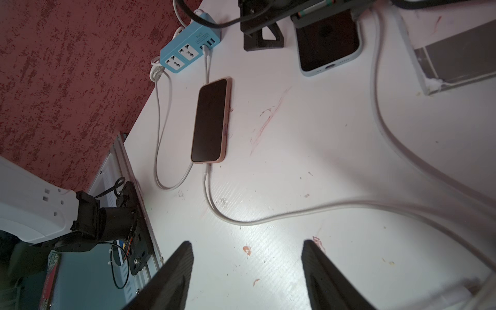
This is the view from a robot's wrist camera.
Input: Work out how far the blue power strip at (181,52) is from the phone at (214,97). Answer in cm. Return JSON.
Output: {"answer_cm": 15.8}
Input: Find the distance between the blue power strip at (181,52) and the camera. Answer in cm. Return JSON.
Output: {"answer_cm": 39.3}
Input: The phone at (214,97) — real length in cm? Return JSON.
Output: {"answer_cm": 14.9}
